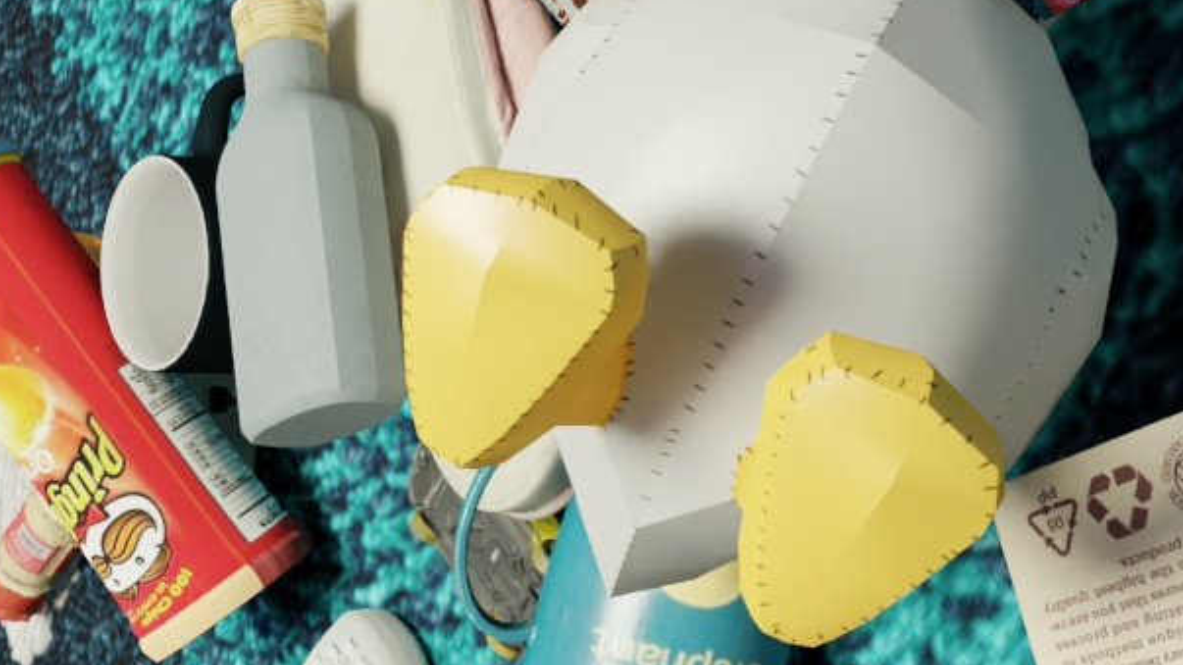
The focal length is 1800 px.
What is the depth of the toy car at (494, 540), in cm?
67.3
